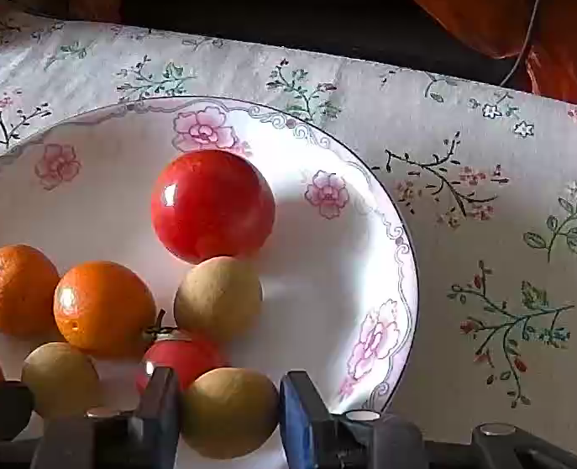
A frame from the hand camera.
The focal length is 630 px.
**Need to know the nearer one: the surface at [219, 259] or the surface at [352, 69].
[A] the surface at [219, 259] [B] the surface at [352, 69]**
A

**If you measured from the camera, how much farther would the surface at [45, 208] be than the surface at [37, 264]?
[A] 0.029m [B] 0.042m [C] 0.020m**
B

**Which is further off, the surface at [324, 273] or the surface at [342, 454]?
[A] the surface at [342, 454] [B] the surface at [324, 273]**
B

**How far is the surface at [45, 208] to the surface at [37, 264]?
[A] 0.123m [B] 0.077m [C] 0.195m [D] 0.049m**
D

